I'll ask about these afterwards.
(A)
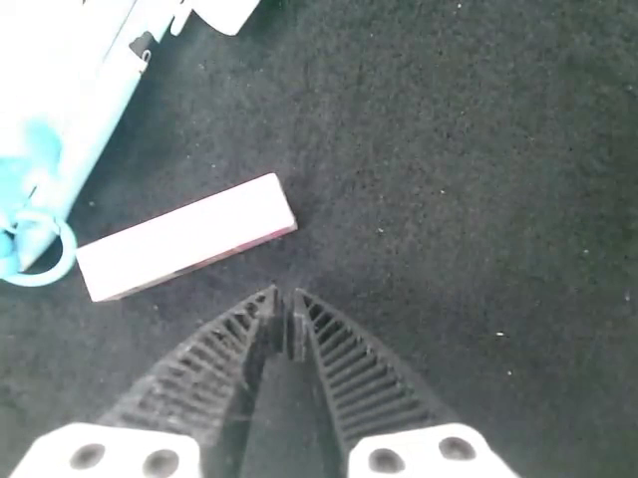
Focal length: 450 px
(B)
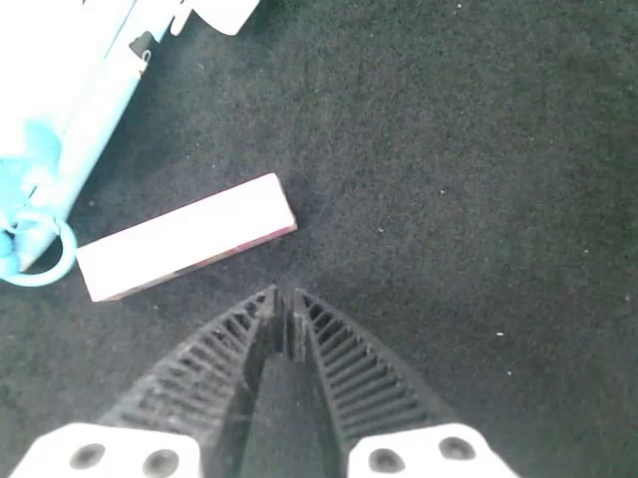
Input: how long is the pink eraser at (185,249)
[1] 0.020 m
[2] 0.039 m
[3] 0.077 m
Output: 3
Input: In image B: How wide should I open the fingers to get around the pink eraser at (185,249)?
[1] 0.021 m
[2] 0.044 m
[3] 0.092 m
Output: 1
